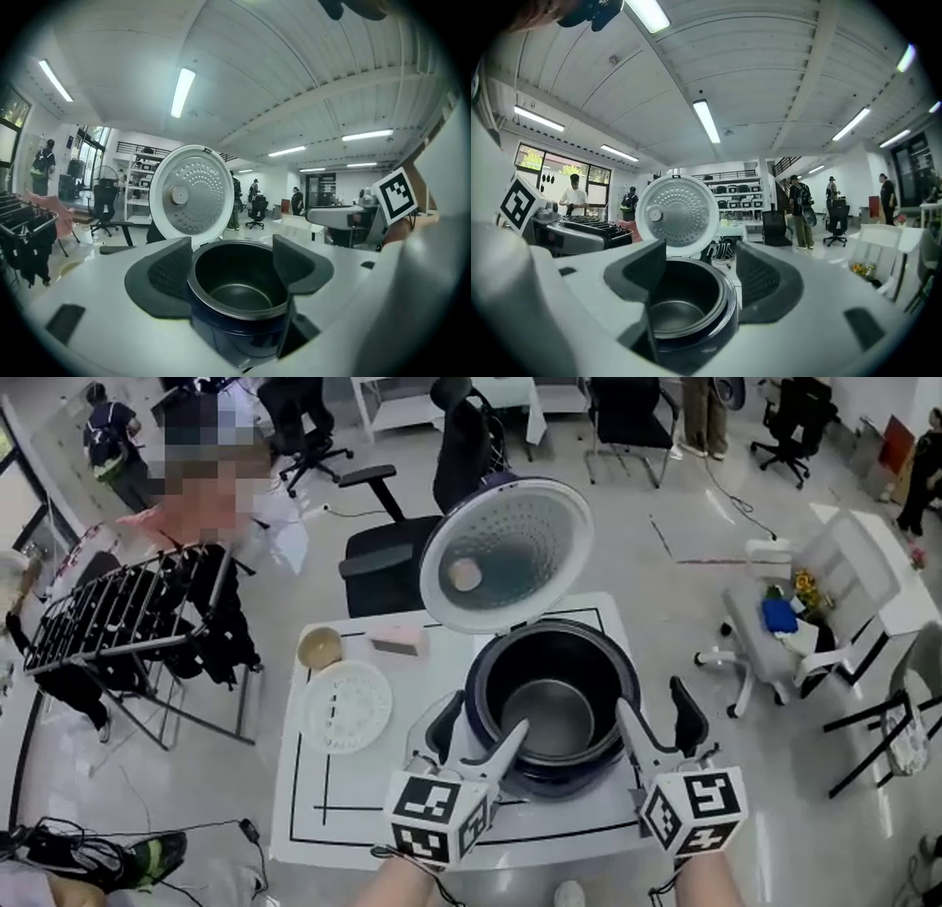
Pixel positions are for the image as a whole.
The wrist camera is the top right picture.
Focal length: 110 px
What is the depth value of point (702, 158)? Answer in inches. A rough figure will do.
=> It's about 152 inches away.
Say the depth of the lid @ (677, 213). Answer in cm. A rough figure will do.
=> Maybe 35 centimeters.
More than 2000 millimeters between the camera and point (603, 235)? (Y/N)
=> N
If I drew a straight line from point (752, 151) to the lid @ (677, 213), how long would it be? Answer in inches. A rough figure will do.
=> Looks like 149 inches.
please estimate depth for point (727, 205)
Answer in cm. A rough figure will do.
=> 314 centimeters from the camera.
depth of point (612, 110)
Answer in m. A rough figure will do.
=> Roughly 1.51 meters.
